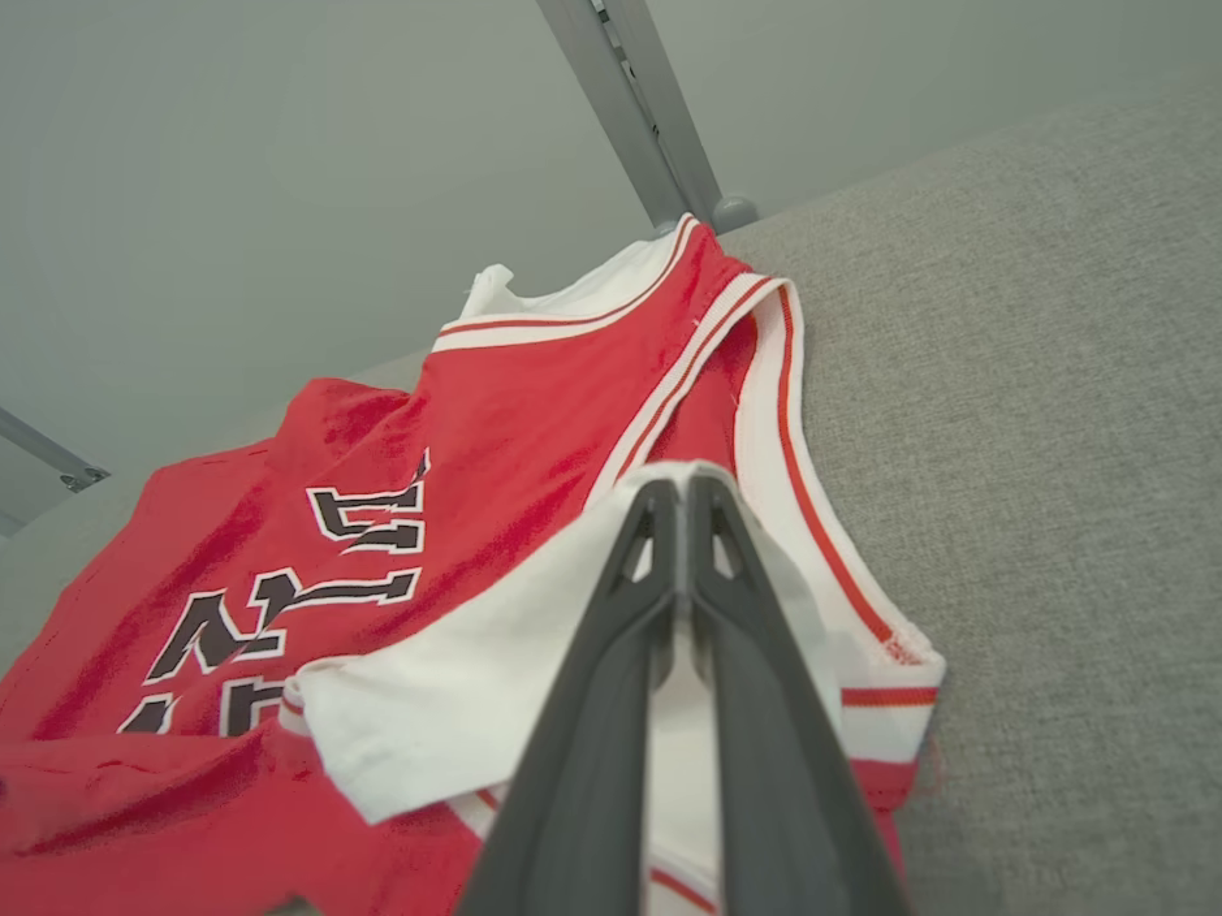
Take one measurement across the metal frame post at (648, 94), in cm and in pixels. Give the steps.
Real size ≈ 7.2 cm
Edge pixels: (598, 121), (676, 80)
Size in pixels = √((676 - 598)² + (121 - 80)²) = 88 px
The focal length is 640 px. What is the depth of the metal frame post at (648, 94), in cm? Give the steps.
Distance from the camera = focal length × real size / size in pixels = 640 × 7.2 / 88 = 52.4 cm
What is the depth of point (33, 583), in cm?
39.3
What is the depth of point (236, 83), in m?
0.53
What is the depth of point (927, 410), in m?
0.18
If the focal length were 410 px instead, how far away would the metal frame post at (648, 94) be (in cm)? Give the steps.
Distance from the camera = focal length × real size / size in pixels = 410 × 7.2 / 88 = 33.5 cm
